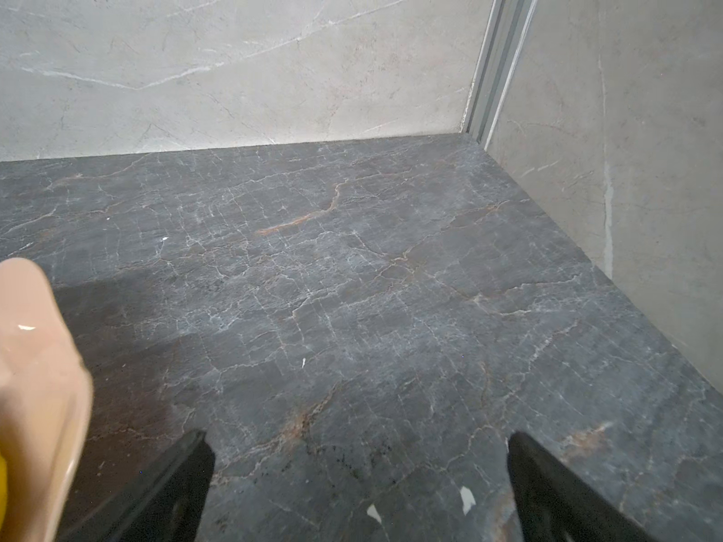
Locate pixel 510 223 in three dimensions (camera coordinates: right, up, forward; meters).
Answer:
(0.148, 0.044, 0.301)

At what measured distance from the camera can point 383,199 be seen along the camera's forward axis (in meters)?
0.32

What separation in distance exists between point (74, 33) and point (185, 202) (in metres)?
0.20

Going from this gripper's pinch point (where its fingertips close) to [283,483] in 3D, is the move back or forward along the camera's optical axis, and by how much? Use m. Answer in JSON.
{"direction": "forward", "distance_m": 0.061}

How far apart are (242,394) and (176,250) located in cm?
14.6

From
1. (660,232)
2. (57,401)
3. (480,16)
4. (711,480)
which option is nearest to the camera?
(57,401)

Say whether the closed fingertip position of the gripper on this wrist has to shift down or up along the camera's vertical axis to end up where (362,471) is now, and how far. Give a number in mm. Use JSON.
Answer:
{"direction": "down", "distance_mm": 48}

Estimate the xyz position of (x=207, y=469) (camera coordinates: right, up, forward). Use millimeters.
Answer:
(-46, -56, 93)

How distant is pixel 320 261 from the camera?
26.0 cm

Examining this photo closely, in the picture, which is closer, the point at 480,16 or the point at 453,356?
the point at 453,356

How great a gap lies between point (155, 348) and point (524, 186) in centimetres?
43.3

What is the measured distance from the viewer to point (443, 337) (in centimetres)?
21.5

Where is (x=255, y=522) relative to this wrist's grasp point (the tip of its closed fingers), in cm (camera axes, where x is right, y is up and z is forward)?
(-5.0, -6.2, 5.0)

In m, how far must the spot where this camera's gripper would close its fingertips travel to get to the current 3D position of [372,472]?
0.08

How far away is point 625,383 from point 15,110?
2.013 feet

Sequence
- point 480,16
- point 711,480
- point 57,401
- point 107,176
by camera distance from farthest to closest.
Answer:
point 480,16 → point 107,176 → point 711,480 → point 57,401

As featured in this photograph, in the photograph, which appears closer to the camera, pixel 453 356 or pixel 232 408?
pixel 232 408

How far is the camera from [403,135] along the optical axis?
0.43 metres

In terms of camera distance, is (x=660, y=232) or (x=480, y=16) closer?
(x=660, y=232)

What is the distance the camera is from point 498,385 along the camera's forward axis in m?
0.19

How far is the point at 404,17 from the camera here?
14.14 inches

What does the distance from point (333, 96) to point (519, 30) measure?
0.24 meters

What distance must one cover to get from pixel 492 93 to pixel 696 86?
22.3 centimetres

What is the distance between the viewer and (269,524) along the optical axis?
5.71 inches

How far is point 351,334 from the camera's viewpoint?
215 mm

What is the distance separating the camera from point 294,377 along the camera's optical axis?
0.19 m

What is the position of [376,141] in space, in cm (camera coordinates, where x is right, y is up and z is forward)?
(2.0, 16.4, 41.1)
